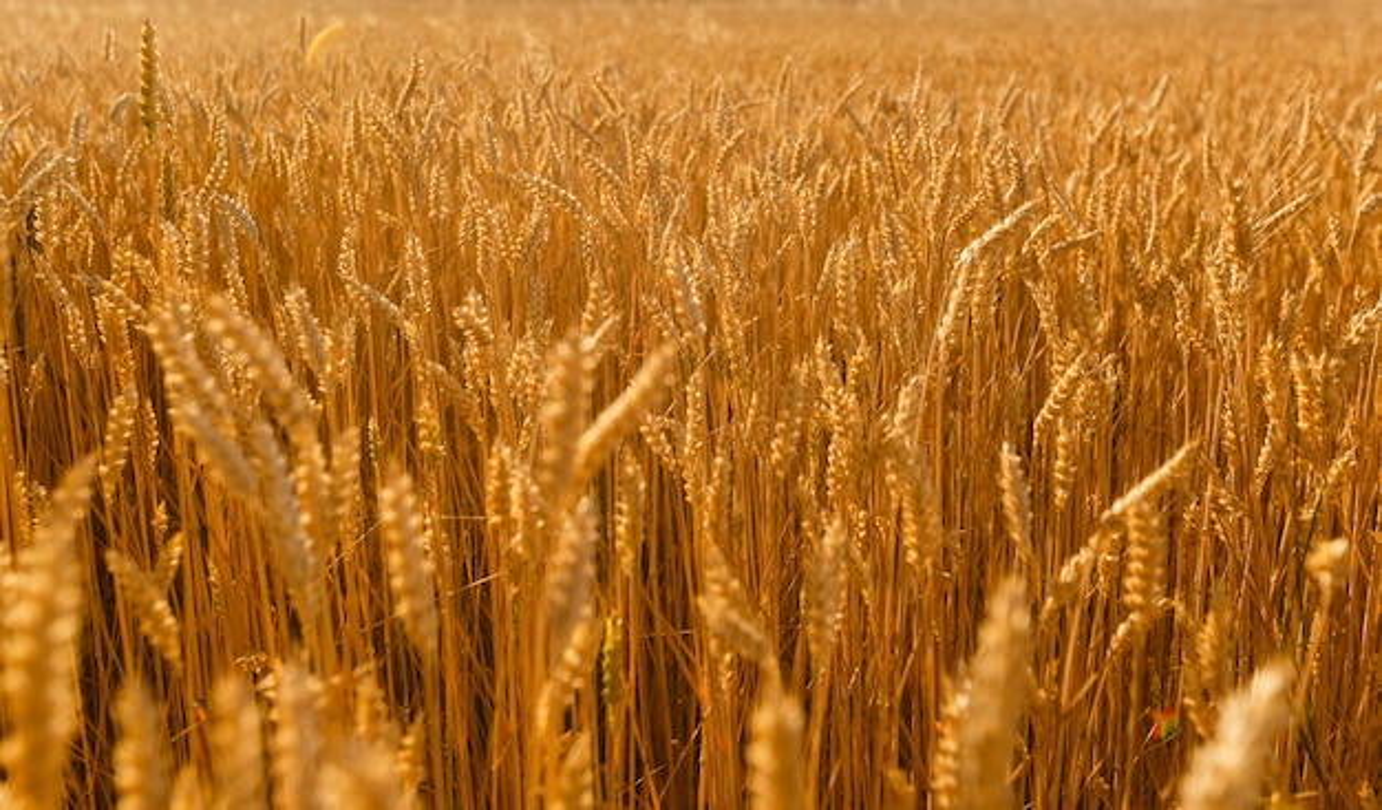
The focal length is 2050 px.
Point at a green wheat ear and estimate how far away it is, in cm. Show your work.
Location: (149, 80)
Edge pixels: (146, 20), (151, 140)
Apparent span = sqrt((151 - 146)**2 + (140 - 20)**2) = 120 px
True span ~ 9.0 cm
Distance from the camera = focal length * true span / apparent span = 2050 * 9.0 / 120 = 153.8 cm
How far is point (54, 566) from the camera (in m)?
0.661
